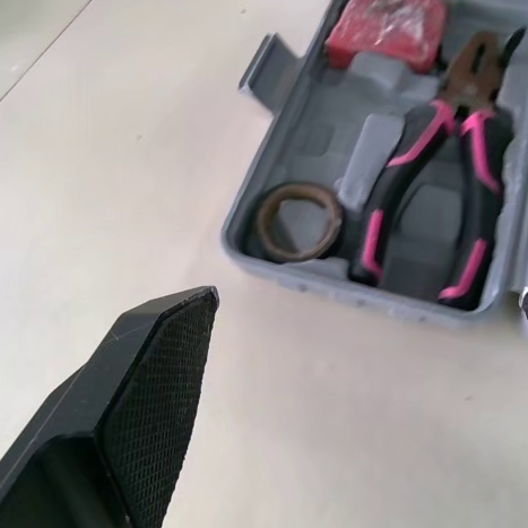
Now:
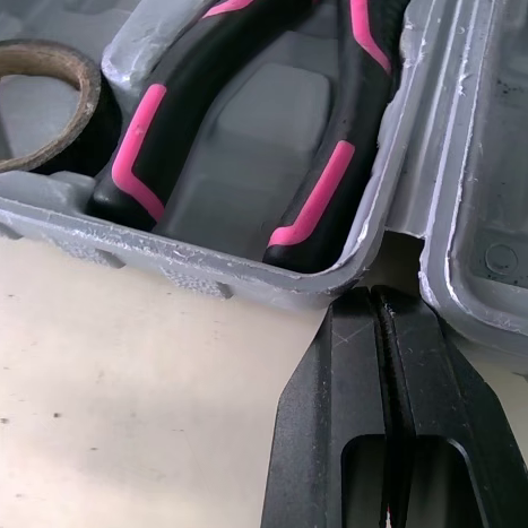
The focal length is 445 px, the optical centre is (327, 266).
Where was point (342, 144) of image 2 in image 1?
[479, 241]
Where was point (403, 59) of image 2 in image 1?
[505, 186]
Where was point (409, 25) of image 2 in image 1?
[507, 165]
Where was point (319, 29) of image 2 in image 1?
[446, 155]
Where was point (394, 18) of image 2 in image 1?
[497, 160]
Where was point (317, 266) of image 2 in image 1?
[469, 307]
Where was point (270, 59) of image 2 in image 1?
[424, 181]
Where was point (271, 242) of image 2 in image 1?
[444, 295]
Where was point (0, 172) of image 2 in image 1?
[305, 260]
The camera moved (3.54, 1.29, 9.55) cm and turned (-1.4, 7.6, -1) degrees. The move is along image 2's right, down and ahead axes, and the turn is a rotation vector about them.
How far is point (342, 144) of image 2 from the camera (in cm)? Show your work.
In image 1: (479, 241)
Lens distortion: small
With the camera's turn undone = (479, 241) rotated by (1.4, -7.6, 1) degrees = (416, 233)
Parallax in y = 233 − 144 = 89 px
Pixels from centre = 233 − 266 = -33 px
Depth = (focal length × move down − pixels from centre × move ahead) / parallax = (445 × 1.29 − (-33) × 9.55) / 89 = (574.05 − (-315.15)) / 89 = 889.2 / 89 = 10.0 cm
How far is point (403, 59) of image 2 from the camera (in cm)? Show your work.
In image 1: (505, 186)
Lens distortion: small
With the camera's turn undone = (505, 186) rotated by (1.4, -7.6, 1) degrees = (442, 181)
Parallax in y = 181 − 59 = 122 px
Pixels from centre = 181 − 266 = -85 px
Depth = (focal length × move down − pixels from centre × move ahead) / parallax = (445 × 1.29 − (-85) × 9.55) / 122 = (574.05 − (-811.75)) / 122 = 1385.8 / 122 = 11.4 cm
